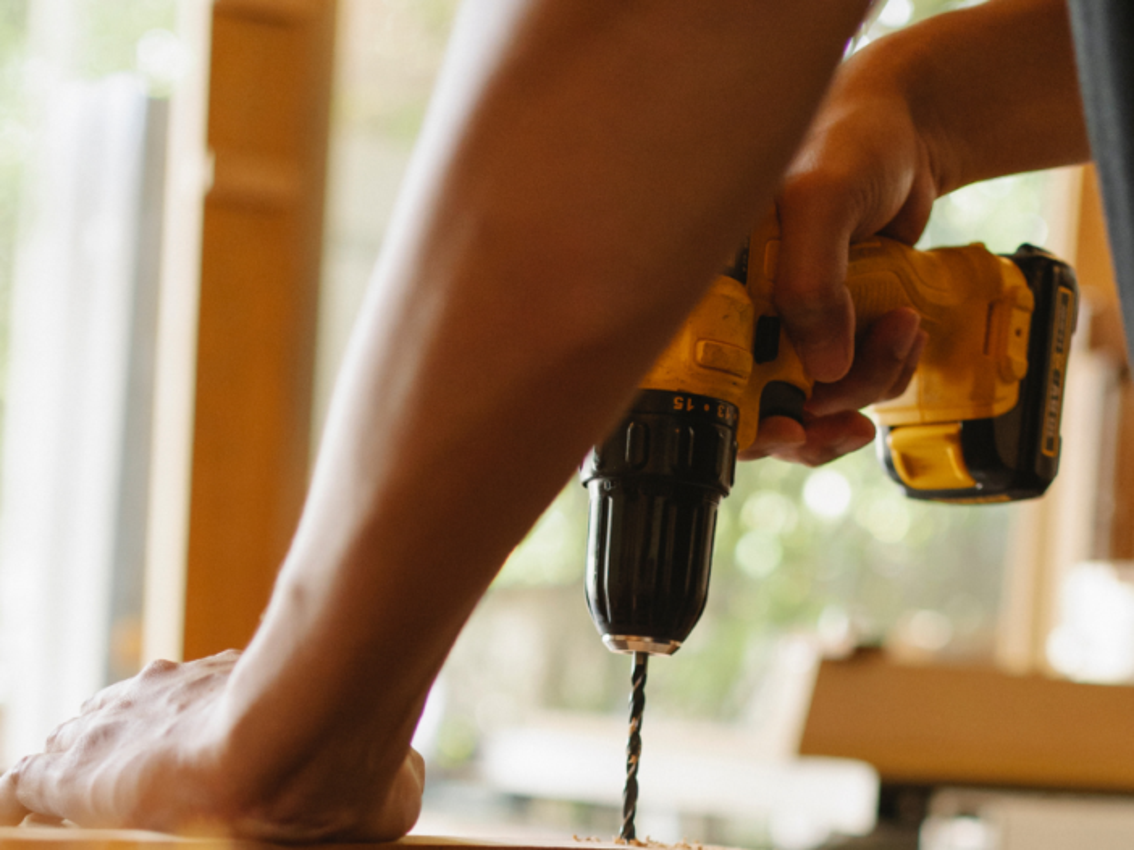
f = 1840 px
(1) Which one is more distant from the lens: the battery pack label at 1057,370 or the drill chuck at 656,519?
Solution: The battery pack label.
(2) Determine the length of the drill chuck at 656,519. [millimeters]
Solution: 81 millimeters.
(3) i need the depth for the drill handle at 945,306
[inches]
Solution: 28 inches.
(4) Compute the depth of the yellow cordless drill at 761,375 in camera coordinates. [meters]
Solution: 0.63 meters.
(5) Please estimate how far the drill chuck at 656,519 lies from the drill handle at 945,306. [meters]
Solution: 0.20 meters.
